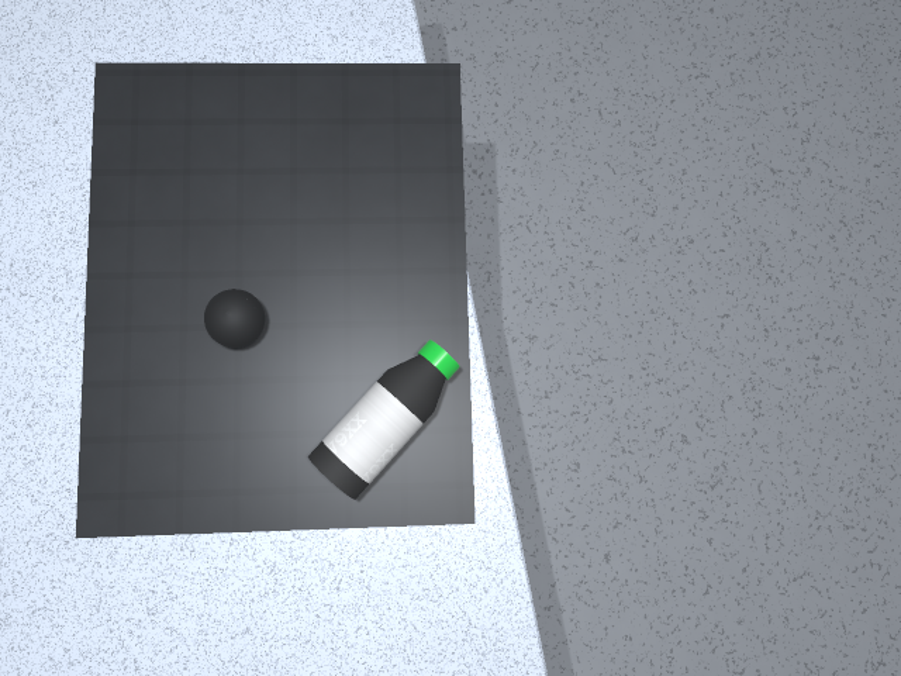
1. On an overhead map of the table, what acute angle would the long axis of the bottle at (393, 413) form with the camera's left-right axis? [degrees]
48
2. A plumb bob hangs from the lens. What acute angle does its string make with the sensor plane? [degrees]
81
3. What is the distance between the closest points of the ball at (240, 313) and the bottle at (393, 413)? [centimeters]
8.6
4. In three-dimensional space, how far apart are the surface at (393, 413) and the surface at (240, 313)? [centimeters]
12.8
